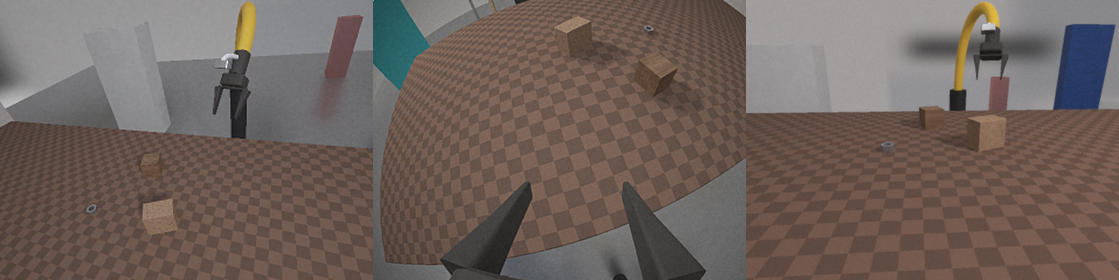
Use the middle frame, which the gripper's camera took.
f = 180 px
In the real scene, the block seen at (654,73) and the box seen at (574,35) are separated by 189 millimeters, point to point.
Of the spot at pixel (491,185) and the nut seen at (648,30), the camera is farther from the nut seen at (648,30).
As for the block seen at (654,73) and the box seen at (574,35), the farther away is the box.
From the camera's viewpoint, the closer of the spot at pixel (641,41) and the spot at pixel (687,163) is the spot at pixel (687,163).
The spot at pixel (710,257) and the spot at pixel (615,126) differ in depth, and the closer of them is the spot at pixel (615,126).
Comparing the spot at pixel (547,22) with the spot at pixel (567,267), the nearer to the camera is the spot at pixel (547,22).
